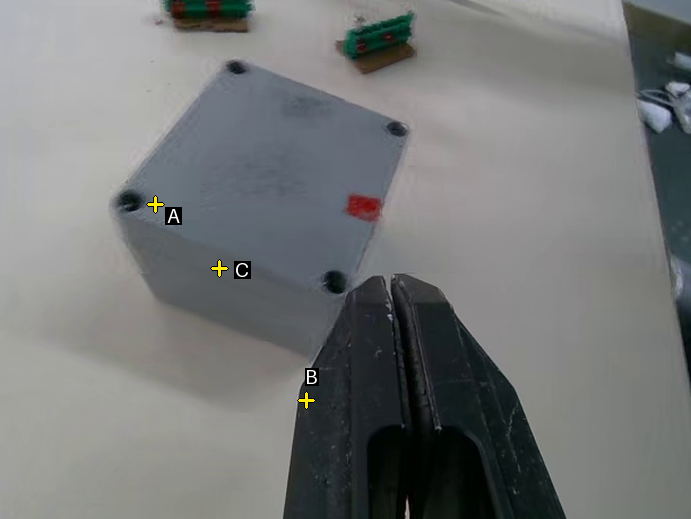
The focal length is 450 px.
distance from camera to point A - 119 millimeters
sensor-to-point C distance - 125 millimeters
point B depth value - 64 millimeters
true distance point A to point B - 79 millimeters
